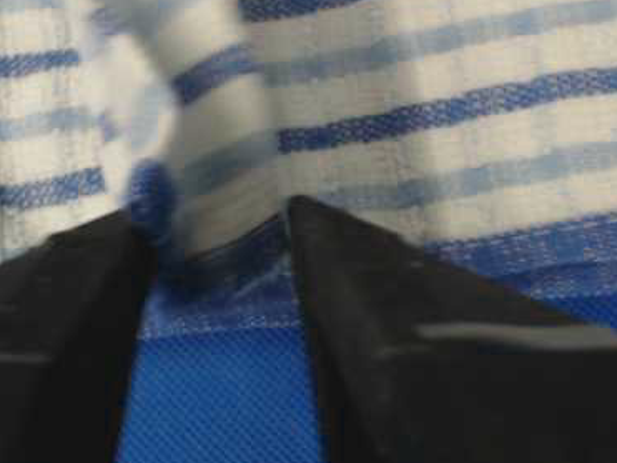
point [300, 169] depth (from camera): 0.20 metres
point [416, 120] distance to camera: 0.20 metres
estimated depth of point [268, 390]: 0.20 metres
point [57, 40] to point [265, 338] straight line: 0.07 metres
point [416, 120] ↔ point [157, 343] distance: 0.06 metres
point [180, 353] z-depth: 0.20 metres
